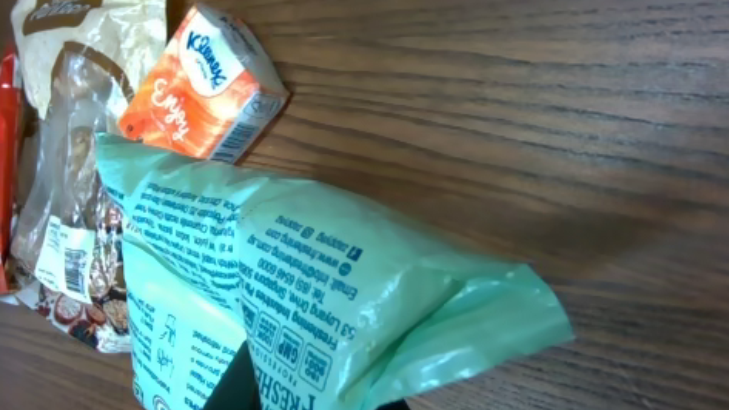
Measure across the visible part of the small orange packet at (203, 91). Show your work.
Actual size ≈ 5.7 cm
Opposite edges: (157, 62), (261, 129)
Size in the image = √((261 - 157)² + (129 - 62)²) = 124 px
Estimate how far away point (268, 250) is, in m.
0.08
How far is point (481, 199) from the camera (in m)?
0.17
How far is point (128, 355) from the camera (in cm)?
28.4
